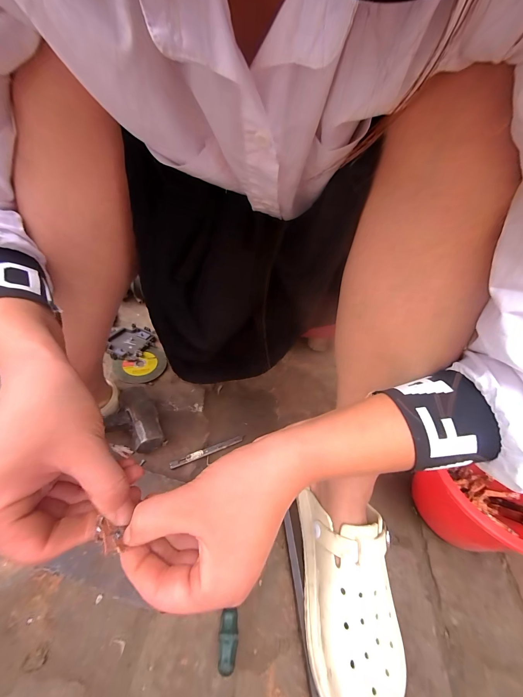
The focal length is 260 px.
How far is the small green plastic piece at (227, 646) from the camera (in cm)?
29.1
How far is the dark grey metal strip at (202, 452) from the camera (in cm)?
44.1
